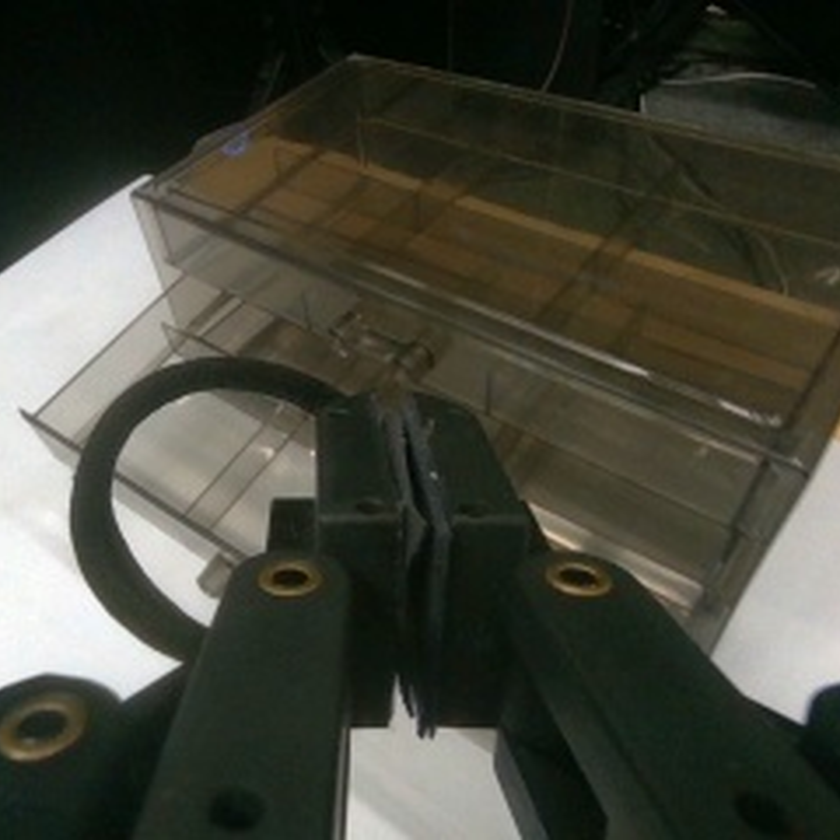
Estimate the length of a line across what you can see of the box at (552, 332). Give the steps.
True size ≈ 23.1 cm
Opposite edges: (138, 209), (836, 417)
Size in the image = √((836 − 138)² + (417 − 209)²) = 728 px
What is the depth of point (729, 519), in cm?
19.0
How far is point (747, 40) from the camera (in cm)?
170.7
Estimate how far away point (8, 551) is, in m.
0.315
